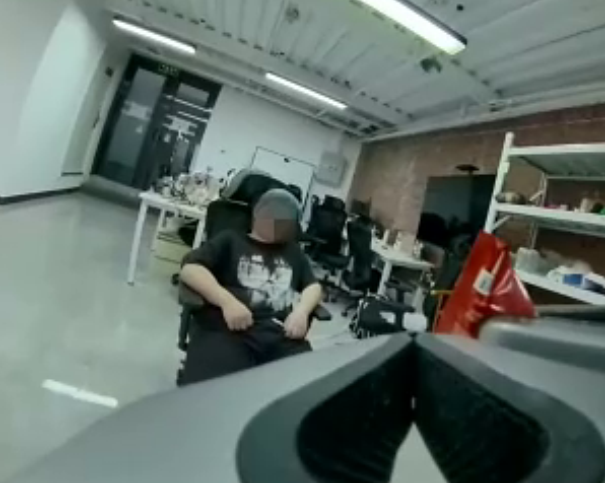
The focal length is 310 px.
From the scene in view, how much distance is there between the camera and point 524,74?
208.1 centimetres

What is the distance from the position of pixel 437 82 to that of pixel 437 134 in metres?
0.820

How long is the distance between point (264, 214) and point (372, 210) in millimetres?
3748

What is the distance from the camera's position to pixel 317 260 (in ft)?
12.080

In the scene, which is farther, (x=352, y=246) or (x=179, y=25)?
(x=179, y=25)

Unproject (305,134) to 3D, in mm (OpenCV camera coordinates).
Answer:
(-7, -1780, 5050)

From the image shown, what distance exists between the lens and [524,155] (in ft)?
5.310

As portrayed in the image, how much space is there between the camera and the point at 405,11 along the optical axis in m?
1.539

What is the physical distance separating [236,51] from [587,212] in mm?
4398

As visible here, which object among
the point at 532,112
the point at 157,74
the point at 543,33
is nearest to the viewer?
the point at 543,33

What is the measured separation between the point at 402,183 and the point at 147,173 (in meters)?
4.125

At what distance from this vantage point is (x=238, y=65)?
4259mm

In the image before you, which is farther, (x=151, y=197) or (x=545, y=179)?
(x=151, y=197)

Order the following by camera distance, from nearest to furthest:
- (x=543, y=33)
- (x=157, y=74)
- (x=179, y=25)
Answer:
1. (x=543, y=33)
2. (x=179, y=25)
3. (x=157, y=74)

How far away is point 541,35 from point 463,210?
64.98 inches

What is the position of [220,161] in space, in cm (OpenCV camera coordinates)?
(-132.6, -121.7, 487.9)

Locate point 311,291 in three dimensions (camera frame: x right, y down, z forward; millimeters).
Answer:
(39, 237, 1500)

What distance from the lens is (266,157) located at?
501.7 centimetres

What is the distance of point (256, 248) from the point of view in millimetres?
1486

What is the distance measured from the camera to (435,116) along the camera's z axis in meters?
3.800

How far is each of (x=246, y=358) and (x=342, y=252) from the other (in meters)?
2.864

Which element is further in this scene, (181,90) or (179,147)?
(181,90)

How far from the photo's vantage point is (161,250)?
3.519 meters
